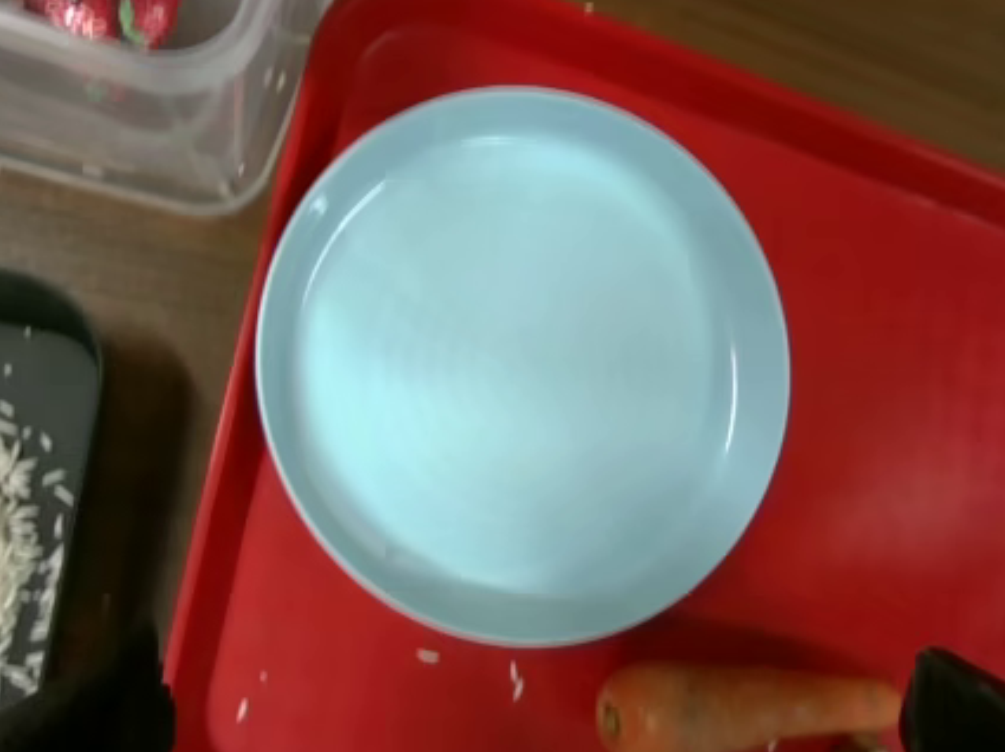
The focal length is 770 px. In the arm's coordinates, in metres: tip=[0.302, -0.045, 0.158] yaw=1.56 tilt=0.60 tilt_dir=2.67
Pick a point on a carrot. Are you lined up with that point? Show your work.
Carrot: at (741, 715)
Going straight down, the gripper lands at: (388, 552)
Gap right in the picture: about 0.117 m
Gap up in the picture: about -0.055 m
Picture right, in the arm's axes = (cos(yaw), sin(yaw)) = (cos(1.56), sin(1.56)) = (0.011, 1.000)
Picture up, in the arm's axes = (-sin(yaw), cos(yaw)) = (-1.000, 0.011)
Move = gap right * picture right + gap up * picture up = 0.117 * (0.011, 1.000) + (-0.055) * (-1.000, 0.011) = (0.056, 0.116) m
Goal = tip + move = (0.302, -0.045) + (0.056, 0.116) = (0.358, 0.071) m
Length of the move = sqrt(0.056^2 + 0.116^2) = 0.129 m
Lined up (within 0.02 m)? 0.129 >= 0.02, so no
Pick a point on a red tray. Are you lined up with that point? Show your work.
Red tray: at (963, 415)
Going straight down, the gripper lands at: (388, 552)
Gap right in the picture: about 0.245 m
Gap up in the picture: about 0.054 m
Picture right, in the arm's axes = (cos(yaw), sin(yaw)) = (cos(1.56), sin(1.56)) = (0.011, 1.000)
Picture up, in the arm's axes = (-sin(yaw), cos(yaw)) = (-1.000, 0.011)
Move = gap right * picture right + gap up * picture up = 0.245 * (0.011, 1.000) + 0.054 * (-1.000, 0.011) = (-0.051, 0.246) m
Goal = tip + move = (0.302, -0.045) + (-0.051, 0.246) = (0.251, 0.201) m
Length of the move = sqrt((-0.051)^2 + 0.246^2) = 0.251 m
Lined up (within 0.02 m)? 0.251 >= 0.02, so no
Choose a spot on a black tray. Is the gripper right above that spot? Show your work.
Black tray: at (72, 365)
Going straight down, the gripper lands at: (388, 552)
Gap right in the picture: about -0.097 m
Gap up in the picture: about 0.058 m
Picture right, in the arm's axes = (cos(yaw), sin(yaw)) = (cos(1.56), sin(1.56)) = (0.011, 1.000)
Picture up, in the arm's axes = (-sin(yaw), cos(yaw)) = (-1.000, 0.011)
Move = gap right * picture right + gap up * picture up = -0.097 * (0.011, 1.000) + 0.058 * (-1.000, 0.011) = (-0.059, -0.096) m
Goal = tip + move = (0.302, -0.045) + (-0.059, -0.096) = (0.243, -0.141) m
Length of the move = sqrt((-0.059)^2 + (-0.096)^2) = 0.113 m
Lined up (within 0.02 m)? 0.113 >= 0.02, so no
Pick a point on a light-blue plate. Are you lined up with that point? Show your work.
Light-blue plate: at (519, 355)
Going straight down, the gripper lands at: (388, 552)
Gap right in the picture: about 0.044 m
Gap up in the picture: about 0.068 m
Picture right, in the arm's axes = (cos(yaw), sin(yaw)) = (cos(1.56), sin(1.56)) = (0.011, 1.000)
Picture up, in the arm's axes = (-sin(yaw), cos(yaw)) = (-1.000, 0.011)
Move = gap right * picture right + gap up * picture up = 0.044 * (0.011, 1.000) + 0.068 * (-1.000, 0.011) = (-0.068, 0.045) m
Goal = tip + move = (0.302, -0.045) + (-0.068, 0.045) = (0.234, 0.000) m
Length of the move = sqrt((-0.068)^2 + 0.045^2) = 0.082 m
Lined up (within 0.02 m)? 0.082 >= 0.02, so no
